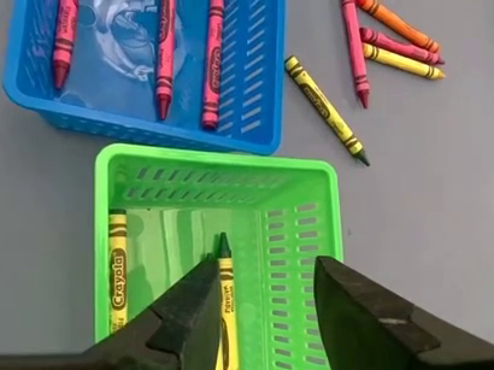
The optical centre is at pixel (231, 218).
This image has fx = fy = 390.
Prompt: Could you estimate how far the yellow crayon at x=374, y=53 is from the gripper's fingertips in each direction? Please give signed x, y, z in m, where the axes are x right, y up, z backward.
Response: (0.096, 0.137, -0.176)

